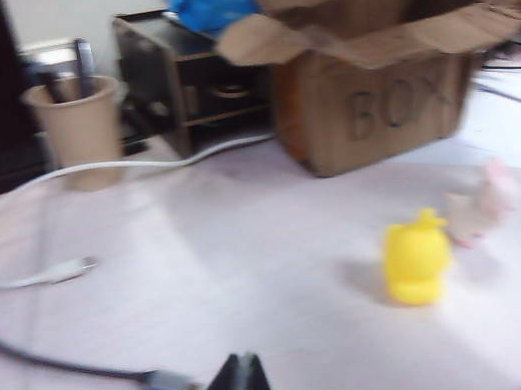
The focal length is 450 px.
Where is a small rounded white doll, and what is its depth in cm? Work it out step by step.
Pixel: (473, 214)
Endpoints: (447, 229), (511, 177)
Span in the image = sqrt((511 - 447)**2 + (229 - 177)**2) = 82 px
True span ~ 5.9 cm
Distance from the camera = focal length * true span / span in the image = 450 * 5.9 / 82 = 32.4 cm
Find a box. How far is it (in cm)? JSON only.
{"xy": [373, 63], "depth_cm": 31.9}
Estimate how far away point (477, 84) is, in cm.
63.3
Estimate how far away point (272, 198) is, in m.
0.41
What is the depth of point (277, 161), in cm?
47.4
